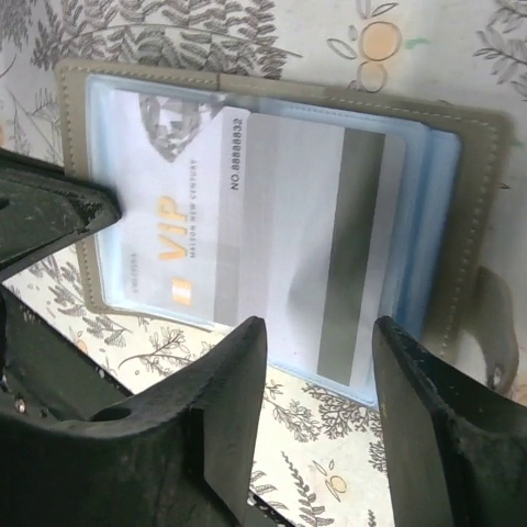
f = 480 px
**Question:** As seen in the picture, which way should the gripper move horizontally to close the gap between itself and the card holder seen at x=455, y=137?
A: left
B: right
**Answer:** B

**Question:** If the robot picked up the wallet seen at x=305, y=192, would it need to carry it left or right to reach the card holder seen at x=455, y=137?
A: right
B: left
**Answer:** A

